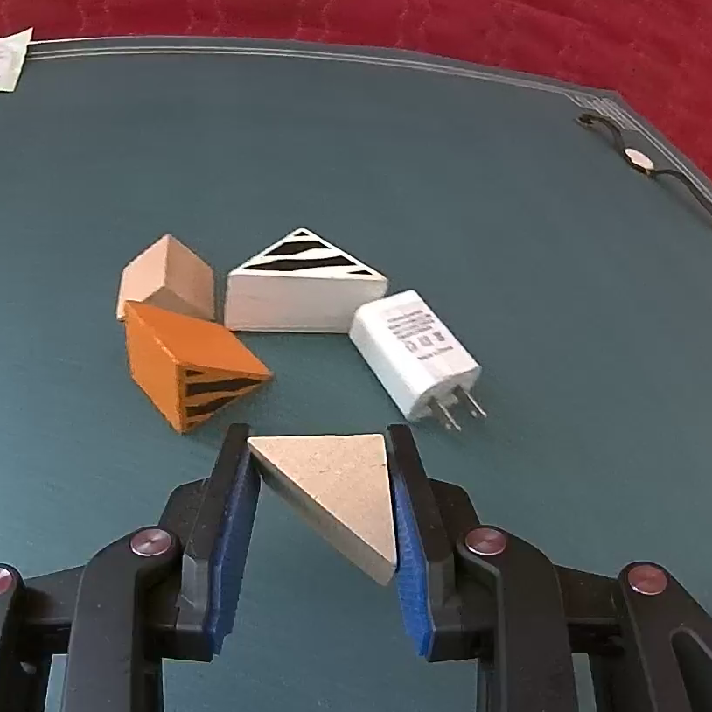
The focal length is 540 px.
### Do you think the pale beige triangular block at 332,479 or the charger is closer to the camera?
pale beige triangular block

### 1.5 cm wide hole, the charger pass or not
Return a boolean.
False

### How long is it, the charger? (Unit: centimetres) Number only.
4.9

